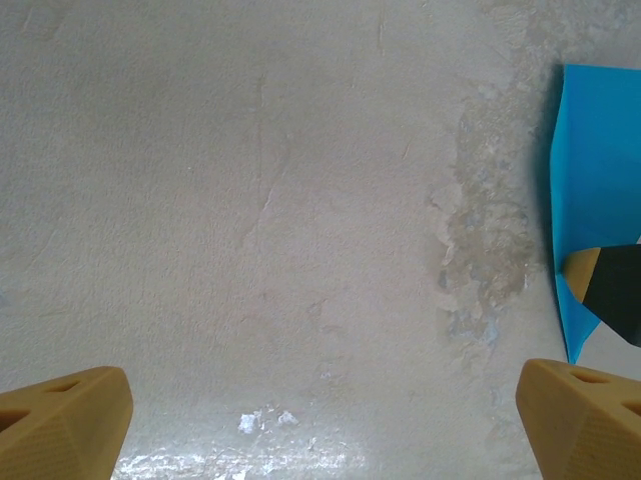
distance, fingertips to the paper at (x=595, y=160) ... 274mm
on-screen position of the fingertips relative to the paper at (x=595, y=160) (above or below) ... below
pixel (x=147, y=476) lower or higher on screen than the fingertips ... lower
